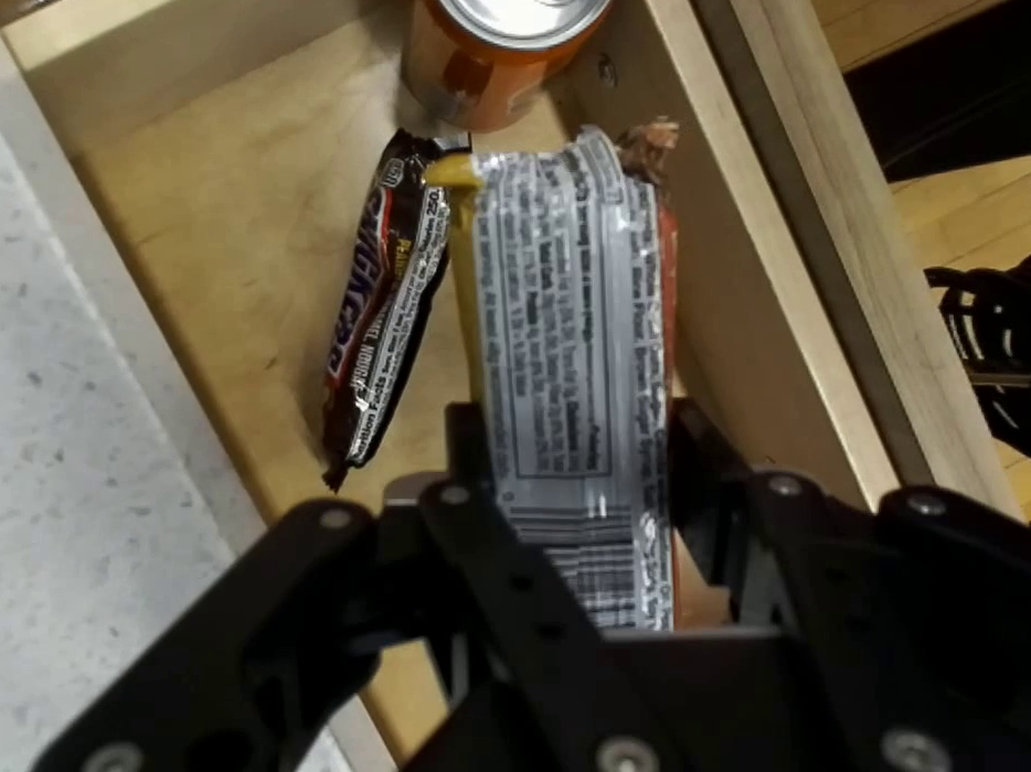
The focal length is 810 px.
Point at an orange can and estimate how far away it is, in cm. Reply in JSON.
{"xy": [485, 78], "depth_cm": 24.0}
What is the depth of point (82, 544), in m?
0.167
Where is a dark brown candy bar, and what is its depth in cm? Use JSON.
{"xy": [386, 310], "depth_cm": 27.8}
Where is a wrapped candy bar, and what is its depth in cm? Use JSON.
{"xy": [564, 297], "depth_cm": 15.2}
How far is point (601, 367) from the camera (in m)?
0.154
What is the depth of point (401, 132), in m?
0.292
